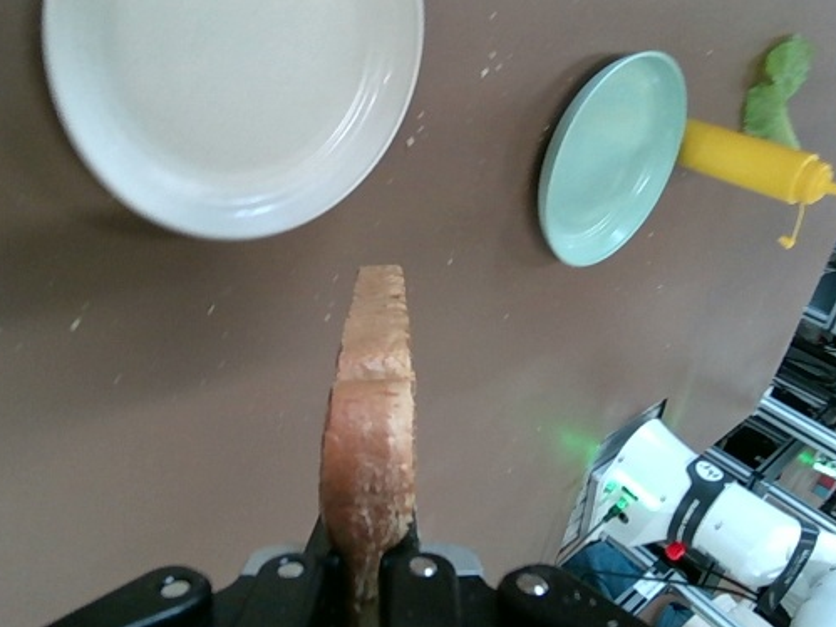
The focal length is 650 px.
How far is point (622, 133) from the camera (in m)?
0.598
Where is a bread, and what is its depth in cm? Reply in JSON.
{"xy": [369, 458], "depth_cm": 13.2}
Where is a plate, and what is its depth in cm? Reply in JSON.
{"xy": [235, 4], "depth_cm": 31.7}
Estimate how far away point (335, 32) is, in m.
0.357
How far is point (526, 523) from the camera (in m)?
0.875
